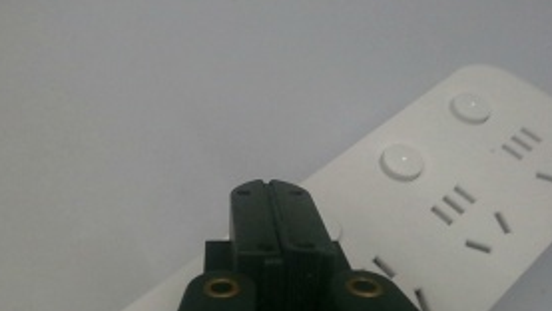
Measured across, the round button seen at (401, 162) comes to 1.4 centimeters.
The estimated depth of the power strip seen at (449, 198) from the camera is 14.5 centimeters.
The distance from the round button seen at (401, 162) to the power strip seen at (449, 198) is 1.9 centimeters.
